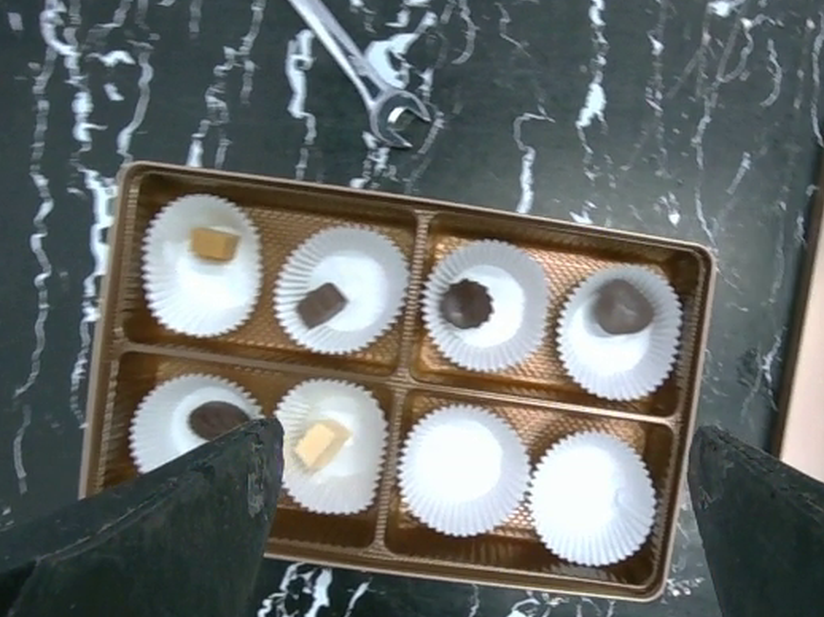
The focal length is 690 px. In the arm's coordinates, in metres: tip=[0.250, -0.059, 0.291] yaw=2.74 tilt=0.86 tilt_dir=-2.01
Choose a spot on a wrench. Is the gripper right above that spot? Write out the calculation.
Wrench: pixel (366, 72)
Spot straight below the gripper: (468, 382)
Error right in the image ≈ -0.062 m
Error up in the image ≈ 0.184 m
Image right, in the arm's axes = (cos(yaw), sin(yaw)) = (cos(2.74), sin(2.74)) = (-0.920, 0.391)
Image up, in the arm's axes = (-sin(yaw), cos(yaw)) = (-0.391, -0.920)
Move = error right × image right + error up × image up = -0.062 × (-0.920, 0.391) + 0.184 × (-0.391, -0.920) = (-0.015, -0.194) m
Target = tip + move = (0.250, -0.059) + (-0.015, -0.194) = (0.235, -0.253) m
Distance to move = √((-0.015)² + (-0.194)²) = 0.195 m
Lined up (within 0.02 m)? 0.195 ≥ 0.02, so no
